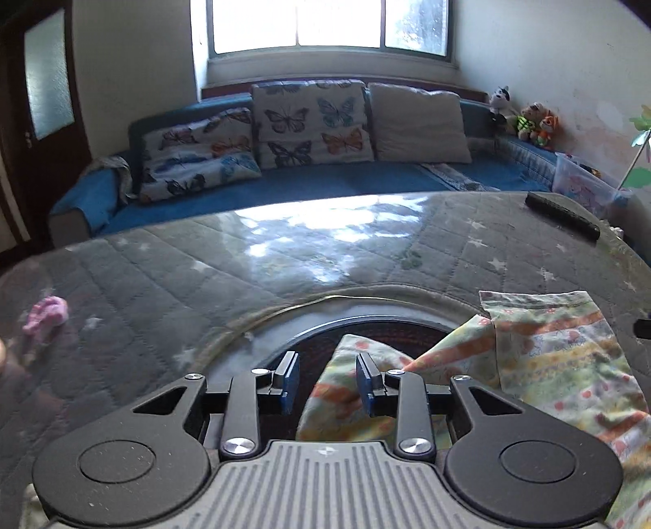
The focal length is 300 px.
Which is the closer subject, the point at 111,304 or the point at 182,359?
the point at 182,359

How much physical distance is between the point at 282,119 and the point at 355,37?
54.01 inches

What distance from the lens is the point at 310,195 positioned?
1183 mm

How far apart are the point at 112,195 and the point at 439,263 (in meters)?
1.426

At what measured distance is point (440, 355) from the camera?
20.5 cm

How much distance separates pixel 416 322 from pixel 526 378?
110mm

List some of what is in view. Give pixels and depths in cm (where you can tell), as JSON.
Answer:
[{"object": "blue sofa", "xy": [326, 179], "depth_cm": 131.8}, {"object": "pink scrunchie", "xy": [45, 315]}, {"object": "quilted grey table", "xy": [204, 277], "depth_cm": 29.8}, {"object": "round dark inset", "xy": [366, 330], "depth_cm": 24.9}, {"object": "small patterned garment", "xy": [541, 358], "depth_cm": 21.1}]

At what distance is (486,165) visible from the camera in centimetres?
153.2

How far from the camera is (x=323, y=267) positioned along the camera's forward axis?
30.9 cm

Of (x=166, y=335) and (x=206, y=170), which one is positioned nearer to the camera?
(x=166, y=335)

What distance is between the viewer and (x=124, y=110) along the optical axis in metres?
1.238

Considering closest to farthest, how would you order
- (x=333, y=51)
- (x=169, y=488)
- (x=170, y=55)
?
(x=169, y=488) < (x=170, y=55) < (x=333, y=51)

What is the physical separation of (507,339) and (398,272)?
129mm

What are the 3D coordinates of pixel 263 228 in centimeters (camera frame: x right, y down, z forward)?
(-8.1, -7.1, 36.6)

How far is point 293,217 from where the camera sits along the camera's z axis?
1.270 feet

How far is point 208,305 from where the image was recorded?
26.7 centimetres

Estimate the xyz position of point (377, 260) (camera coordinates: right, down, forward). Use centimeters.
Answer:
(5.2, -2.7, 31.8)

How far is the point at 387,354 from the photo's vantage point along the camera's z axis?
0.212m
